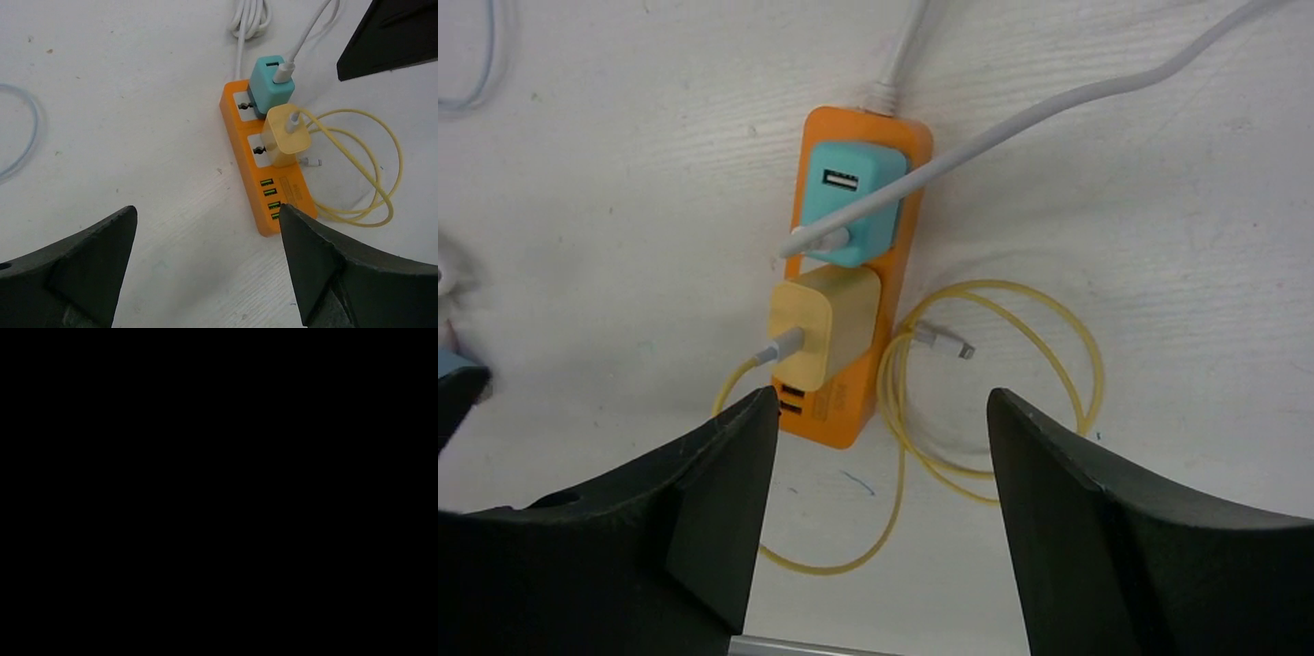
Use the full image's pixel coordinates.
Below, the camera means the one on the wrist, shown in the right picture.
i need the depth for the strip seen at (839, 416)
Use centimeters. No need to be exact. Somewhere near 26 cm.
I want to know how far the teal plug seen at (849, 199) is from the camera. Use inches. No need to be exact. 7 in from the camera.
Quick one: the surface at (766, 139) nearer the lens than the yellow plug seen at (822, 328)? no
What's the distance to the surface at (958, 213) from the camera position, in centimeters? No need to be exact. 24 cm from the camera.
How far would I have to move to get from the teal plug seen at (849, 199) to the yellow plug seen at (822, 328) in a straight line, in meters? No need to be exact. About 0.05 m.
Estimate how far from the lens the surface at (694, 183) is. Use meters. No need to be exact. I'd estimate 0.28 m.
